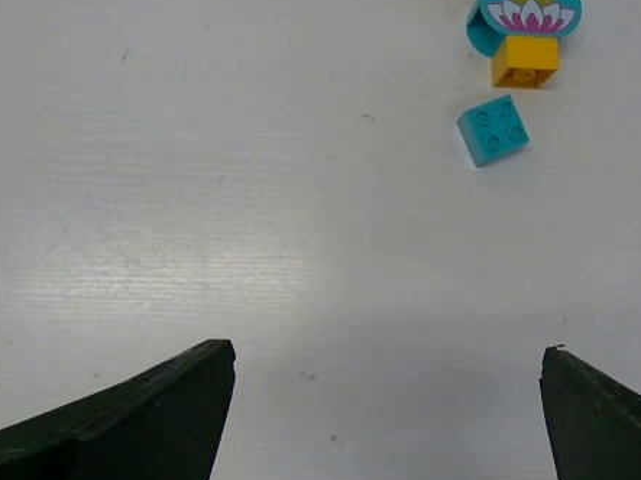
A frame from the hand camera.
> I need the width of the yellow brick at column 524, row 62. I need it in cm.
4.1 centimeters
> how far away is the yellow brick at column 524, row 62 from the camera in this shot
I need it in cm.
33.3 centimeters
